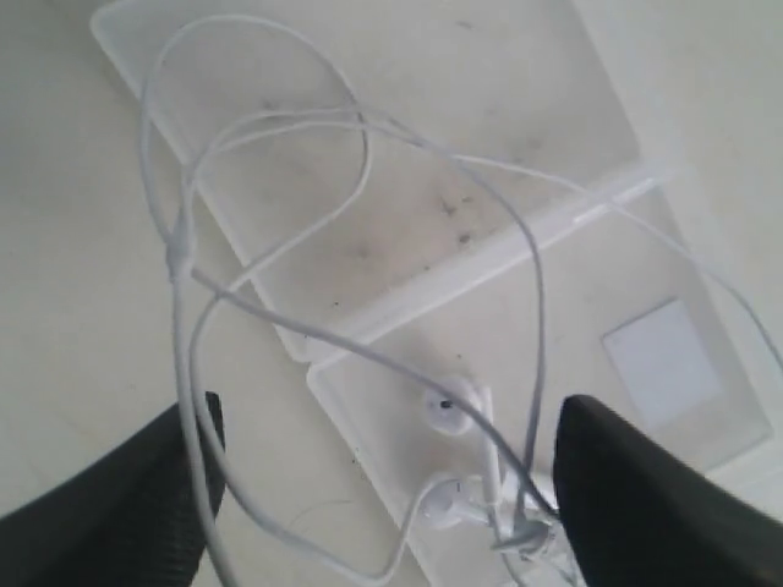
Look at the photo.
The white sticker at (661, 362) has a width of 0.025 metres.
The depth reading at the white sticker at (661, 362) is 0.175 metres.
